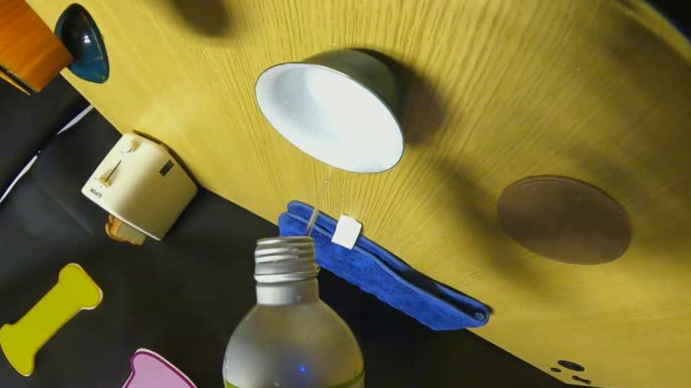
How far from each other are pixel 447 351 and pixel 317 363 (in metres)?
0.46

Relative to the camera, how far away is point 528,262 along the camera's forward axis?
10.53 inches

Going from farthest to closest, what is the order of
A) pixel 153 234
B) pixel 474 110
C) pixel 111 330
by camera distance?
1. pixel 153 234
2. pixel 111 330
3. pixel 474 110

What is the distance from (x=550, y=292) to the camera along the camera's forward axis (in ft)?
0.93

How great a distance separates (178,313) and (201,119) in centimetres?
39.0

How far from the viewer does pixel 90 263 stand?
535mm

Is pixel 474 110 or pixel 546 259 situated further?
pixel 546 259

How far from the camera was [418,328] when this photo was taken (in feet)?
1.58

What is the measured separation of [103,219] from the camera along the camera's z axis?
0.60 meters

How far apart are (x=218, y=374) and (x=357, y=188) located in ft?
1.34

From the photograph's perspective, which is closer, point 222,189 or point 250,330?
point 250,330

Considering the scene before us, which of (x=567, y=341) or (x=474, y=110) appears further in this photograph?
(x=567, y=341)

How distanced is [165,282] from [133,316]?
10.2 centimetres

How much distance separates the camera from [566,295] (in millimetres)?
270

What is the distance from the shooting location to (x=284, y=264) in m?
0.12

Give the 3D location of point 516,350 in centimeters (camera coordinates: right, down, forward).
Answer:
(31.3, 27.8, 43.7)

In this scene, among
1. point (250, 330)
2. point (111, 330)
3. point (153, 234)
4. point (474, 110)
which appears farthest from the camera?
point (153, 234)

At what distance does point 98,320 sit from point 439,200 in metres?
0.64

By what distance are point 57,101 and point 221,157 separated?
644 millimetres

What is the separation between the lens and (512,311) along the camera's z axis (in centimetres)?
35.9

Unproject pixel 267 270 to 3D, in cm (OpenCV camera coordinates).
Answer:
(-2.9, 3.2, 11.4)

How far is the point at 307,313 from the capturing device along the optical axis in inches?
4.39

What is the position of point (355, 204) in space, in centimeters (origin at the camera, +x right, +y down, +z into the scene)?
(1.2, 1.3, 36.7)
